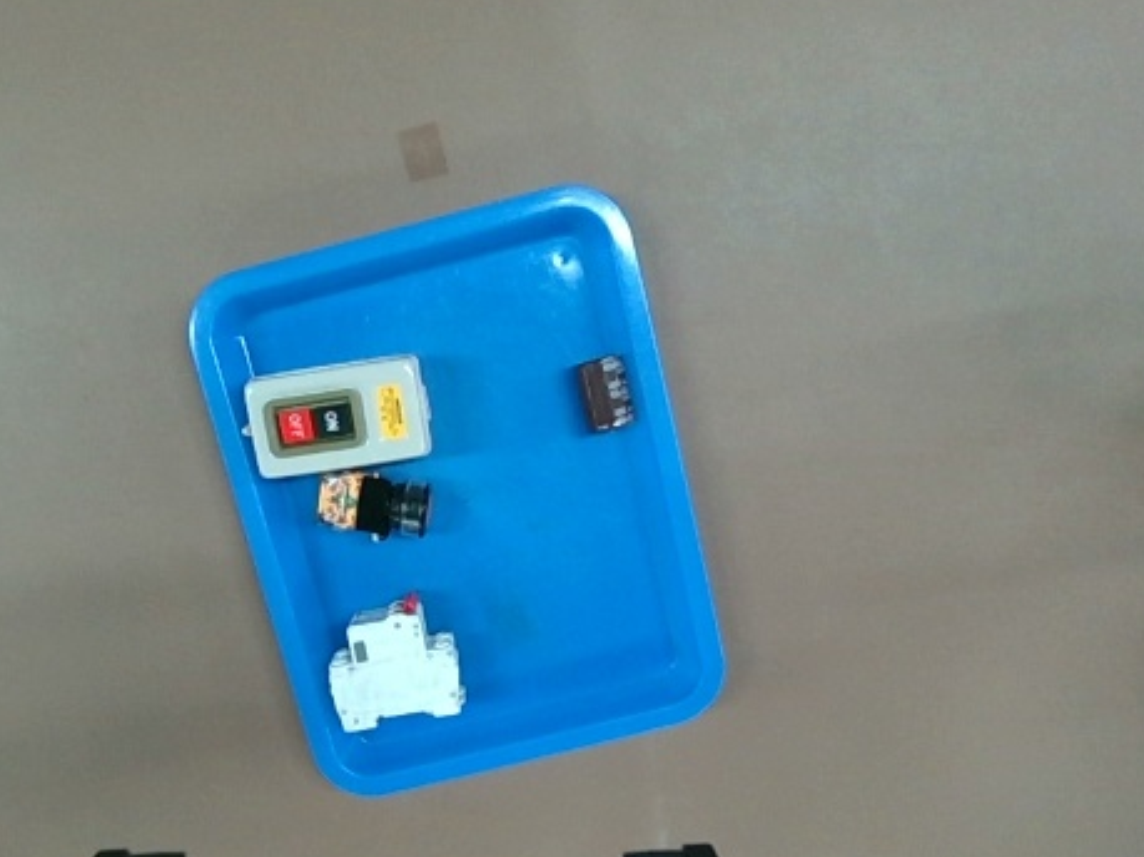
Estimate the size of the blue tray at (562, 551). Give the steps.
Real size ≈ 33.1 cm
Edges: (395, 229), (532, 757)
Size in pixels = sqrt((532 - 395)^2 + (757 - 229)^2) = 545 px
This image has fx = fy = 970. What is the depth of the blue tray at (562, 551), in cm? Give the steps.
Distance from the camera = focal length * real size / size in pixels = 970 * 33.1 / 545 = 58.9 cm
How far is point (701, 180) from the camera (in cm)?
57.4
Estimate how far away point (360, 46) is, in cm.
55.9
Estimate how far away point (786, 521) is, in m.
0.61
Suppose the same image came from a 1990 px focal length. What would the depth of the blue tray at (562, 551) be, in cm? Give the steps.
Distance from the camera = focal length * real size / size in pixels = 1990 * 33.1 / 545 = 120.9 cm
